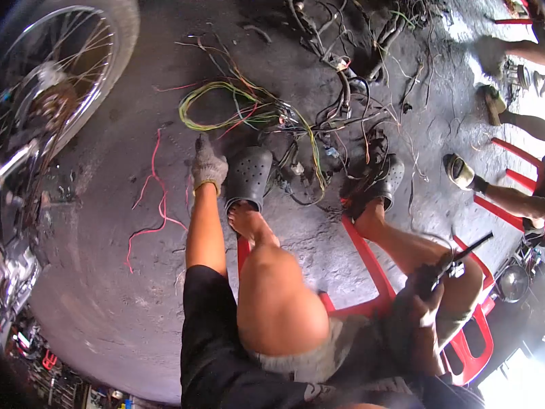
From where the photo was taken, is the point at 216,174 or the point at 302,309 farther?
the point at 216,174

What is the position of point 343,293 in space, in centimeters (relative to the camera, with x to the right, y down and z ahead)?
(34.2, 43.6, 91.8)

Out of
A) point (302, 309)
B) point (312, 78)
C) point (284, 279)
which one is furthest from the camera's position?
point (312, 78)

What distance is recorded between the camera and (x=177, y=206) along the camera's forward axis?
25.06 inches

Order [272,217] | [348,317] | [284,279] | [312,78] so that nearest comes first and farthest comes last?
[284,279] < [348,317] < [312,78] < [272,217]

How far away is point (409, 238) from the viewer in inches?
17.73

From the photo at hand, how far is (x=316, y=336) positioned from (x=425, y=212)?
868 millimetres

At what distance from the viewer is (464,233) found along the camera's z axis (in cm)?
88.7

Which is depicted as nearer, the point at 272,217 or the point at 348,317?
the point at 348,317

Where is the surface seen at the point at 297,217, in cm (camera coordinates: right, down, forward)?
(8.3, 4.4, 70.9)

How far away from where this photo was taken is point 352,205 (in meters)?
0.690

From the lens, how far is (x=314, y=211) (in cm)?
69.9

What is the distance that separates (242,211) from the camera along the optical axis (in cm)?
61.3

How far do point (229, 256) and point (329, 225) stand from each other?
1.246 ft

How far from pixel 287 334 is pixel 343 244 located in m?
0.653

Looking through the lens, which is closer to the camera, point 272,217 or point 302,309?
point 302,309

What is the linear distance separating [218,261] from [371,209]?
1.669 feet

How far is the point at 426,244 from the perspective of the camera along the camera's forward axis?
1.332ft

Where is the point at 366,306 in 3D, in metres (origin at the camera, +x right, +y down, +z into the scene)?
(0.198, 0.221, 0.379)

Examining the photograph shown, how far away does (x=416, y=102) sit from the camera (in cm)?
54.9

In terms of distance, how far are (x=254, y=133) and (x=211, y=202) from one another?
1.129 ft

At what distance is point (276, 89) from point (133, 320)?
1.455 metres

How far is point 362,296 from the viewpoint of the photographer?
0.947 m
